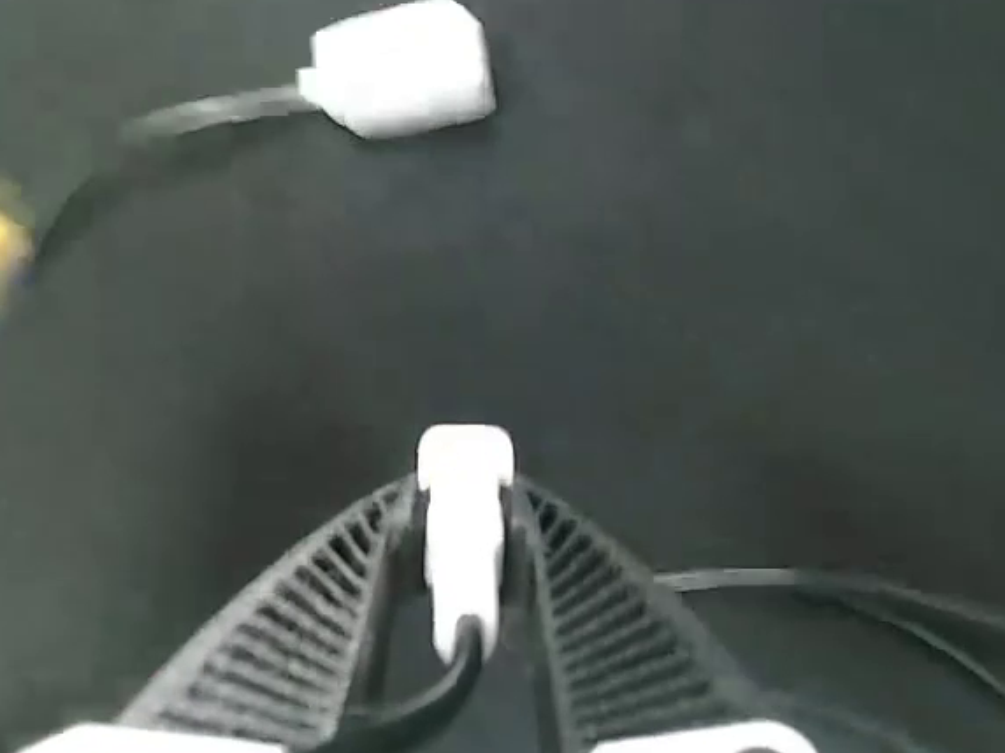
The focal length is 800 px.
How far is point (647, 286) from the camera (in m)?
0.248
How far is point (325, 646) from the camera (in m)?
0.093
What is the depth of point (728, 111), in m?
0.256
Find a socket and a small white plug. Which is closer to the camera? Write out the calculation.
Socket: pixel (399, 65), depth ≈ 25.7 cm
Small white plug: pixel (464, 529), depth ≈ 12.2 cm
Compare the depths: 12.2 < 25.7
Closer: small white plug
